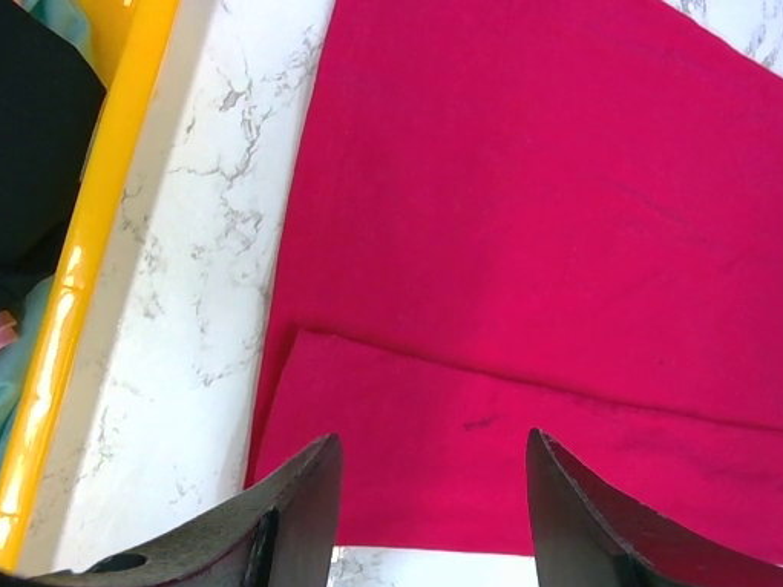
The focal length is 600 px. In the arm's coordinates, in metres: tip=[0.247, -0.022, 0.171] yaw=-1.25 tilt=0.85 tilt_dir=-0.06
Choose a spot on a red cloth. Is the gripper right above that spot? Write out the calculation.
Red cloth: at (570, 198)
Spot straight below the gripper: (311, 378)
Gap right in the picture ≈ 0.149 m
Gap up in the picture ≈ 0.095 m
Picture right, in the arm's axes = (cos(yaw), sin(yaw)) = (cos(-1.25), sin(-1.25)) = (0.315, -0.949)
Picture up, in the arm's axes = (-sin(yaw), cos(yaw)) = (0.949, 0.315)
Move = gap right · picture right + gap up · picture up = 0.149 · (0.315, -0.949) + 0.095 · (0.949, 0.315) = (0.137, -0.111) m
Target = tip + move = (0.247, -0.022) + (0.137, -0.111) = (0.384, -0.133) m
Distance to move = √(0.137² + (-0.111)²) = 0.176 m
Lined up (within 0.02 m)? 0.176 ≥ 0.02, so no
